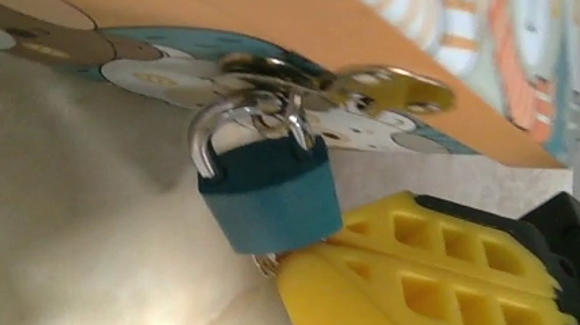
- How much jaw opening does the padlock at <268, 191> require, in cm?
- 2.5 centimetres.
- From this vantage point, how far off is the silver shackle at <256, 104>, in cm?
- 9.3 centimetres.
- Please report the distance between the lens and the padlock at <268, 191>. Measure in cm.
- 9.8 centimetres.
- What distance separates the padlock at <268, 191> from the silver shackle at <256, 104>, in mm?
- 16 millimetres.
